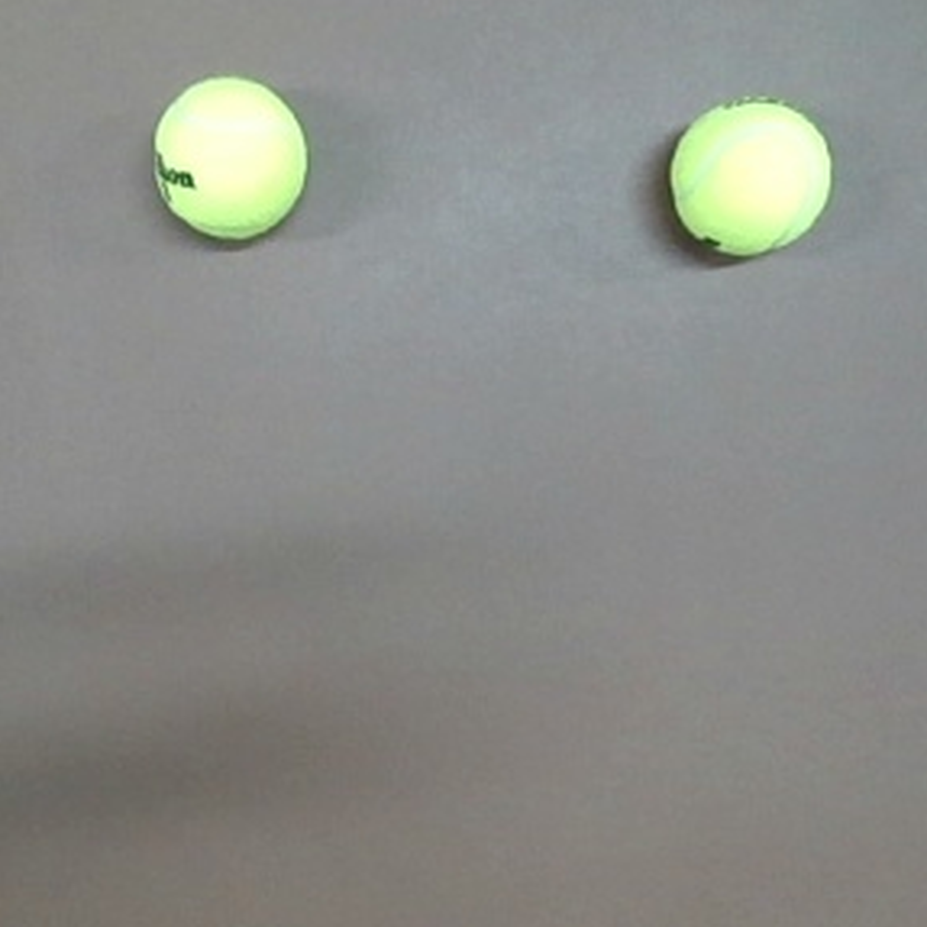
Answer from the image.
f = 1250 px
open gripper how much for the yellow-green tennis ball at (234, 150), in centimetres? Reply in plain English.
Measured across, the yellow-green tennis ball at (234, 150) comes to 6.5 centimetres.
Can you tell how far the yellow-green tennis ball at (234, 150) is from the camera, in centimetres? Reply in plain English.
Measured from the camera, the yellow-green tennis ball at (234, 150) is 53.6 centimetres away.
